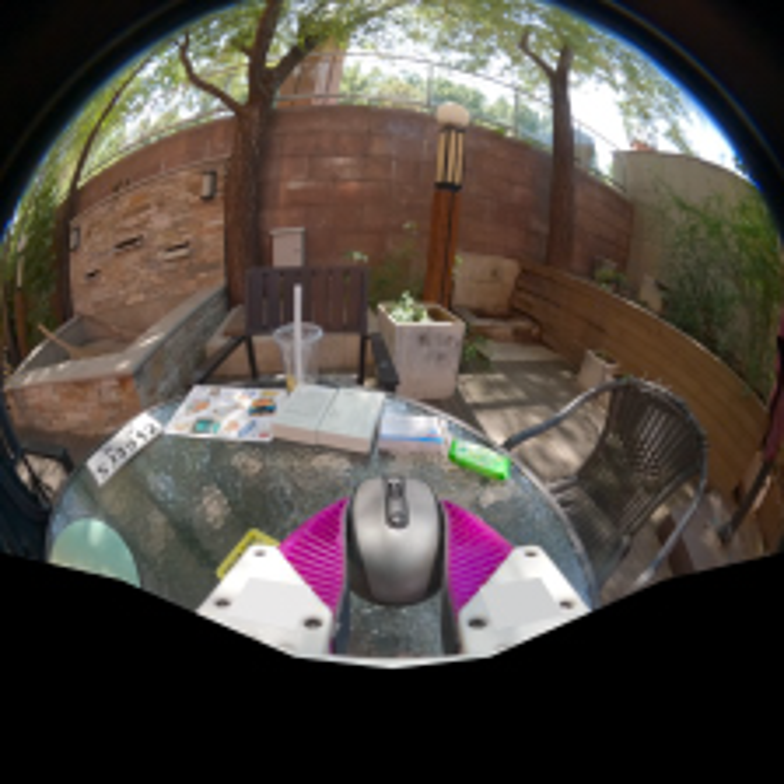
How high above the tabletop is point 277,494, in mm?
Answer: roughly 0 mm
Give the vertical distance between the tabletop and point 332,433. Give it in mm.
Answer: roughly 23 mm
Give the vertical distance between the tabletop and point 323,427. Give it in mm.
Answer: roughly 25 mm
